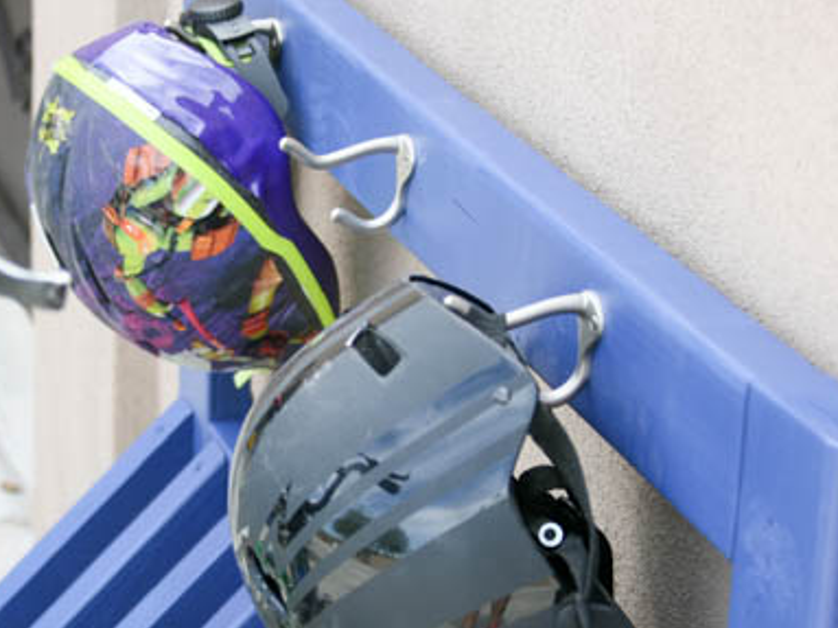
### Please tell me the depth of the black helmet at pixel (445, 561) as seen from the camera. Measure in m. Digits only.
1.34

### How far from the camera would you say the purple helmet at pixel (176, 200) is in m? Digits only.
1.69

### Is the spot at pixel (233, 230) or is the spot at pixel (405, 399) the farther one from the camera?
spot at pixel (233, 230)

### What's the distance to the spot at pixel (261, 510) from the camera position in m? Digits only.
1.40

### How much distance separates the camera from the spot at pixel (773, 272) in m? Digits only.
1.36

